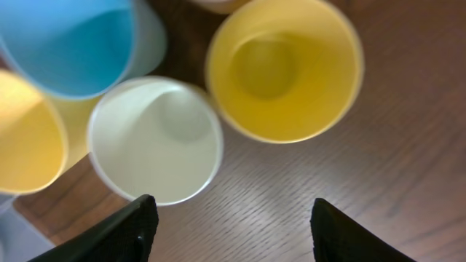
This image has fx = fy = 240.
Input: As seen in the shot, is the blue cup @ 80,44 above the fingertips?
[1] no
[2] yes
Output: 2
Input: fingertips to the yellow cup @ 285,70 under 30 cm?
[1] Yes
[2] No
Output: 1
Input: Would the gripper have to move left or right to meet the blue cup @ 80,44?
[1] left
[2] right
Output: 1
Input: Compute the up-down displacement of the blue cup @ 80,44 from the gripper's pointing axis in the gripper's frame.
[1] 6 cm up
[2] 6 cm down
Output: 1
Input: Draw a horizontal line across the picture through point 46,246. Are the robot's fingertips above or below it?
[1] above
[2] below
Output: 1
